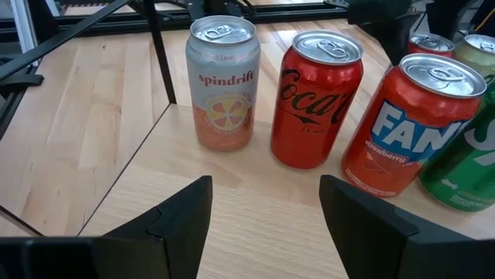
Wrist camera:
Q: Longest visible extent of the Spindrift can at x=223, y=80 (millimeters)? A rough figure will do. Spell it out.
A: one hundred twenty-eight millimetres
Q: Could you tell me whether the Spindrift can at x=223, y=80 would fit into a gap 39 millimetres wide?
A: no
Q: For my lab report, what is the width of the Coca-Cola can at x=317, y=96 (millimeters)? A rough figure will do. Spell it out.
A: sixty millimetres
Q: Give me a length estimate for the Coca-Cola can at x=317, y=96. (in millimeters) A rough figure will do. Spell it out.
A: one hundred twenty-seven millimetres
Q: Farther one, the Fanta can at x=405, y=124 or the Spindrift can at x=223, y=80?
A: the Spindrift can
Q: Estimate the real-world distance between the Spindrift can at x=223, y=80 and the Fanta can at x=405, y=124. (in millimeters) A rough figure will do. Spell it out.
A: one hundred forty millimetres
